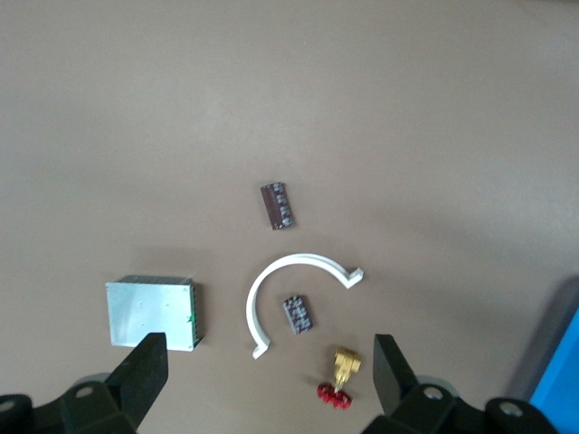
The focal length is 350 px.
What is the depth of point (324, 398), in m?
0.490
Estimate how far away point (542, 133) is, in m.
0.436
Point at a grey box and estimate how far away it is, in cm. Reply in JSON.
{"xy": [146, 303], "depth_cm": 50.6}
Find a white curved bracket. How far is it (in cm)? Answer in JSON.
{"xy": [348, 279], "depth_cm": 47.3}
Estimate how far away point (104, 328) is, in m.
0.561
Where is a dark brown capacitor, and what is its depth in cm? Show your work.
Position in the image: (274, 194)
Endpoints: (271, 183), (283, 228)
Apparent span = sqrt((283 - 271)^2 + (228 - 183)^2) = 47 px
Real span: about 6.2 cm
Depth = focal length * real span / apparent span = 350 * 6.2 / 47 = 46.2 cm
